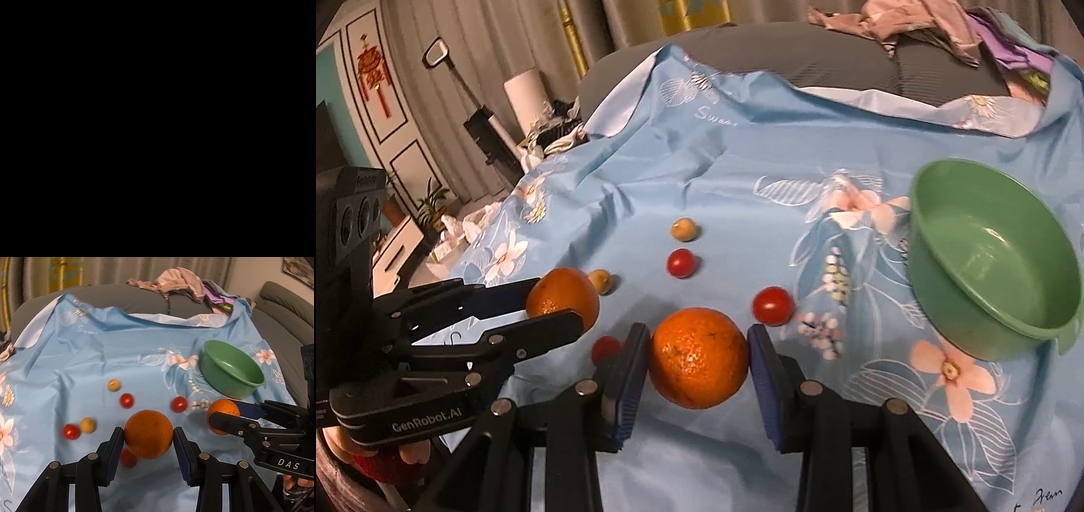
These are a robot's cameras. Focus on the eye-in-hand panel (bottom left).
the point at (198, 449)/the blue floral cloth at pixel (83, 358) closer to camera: point at (198, 449)
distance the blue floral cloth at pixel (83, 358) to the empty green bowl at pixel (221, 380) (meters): 0.34
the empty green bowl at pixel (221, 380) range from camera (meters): 0.31
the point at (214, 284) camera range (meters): 0.56
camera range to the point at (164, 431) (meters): 0.11
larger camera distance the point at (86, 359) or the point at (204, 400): point at (86, 359)
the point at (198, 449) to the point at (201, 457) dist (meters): 0.01
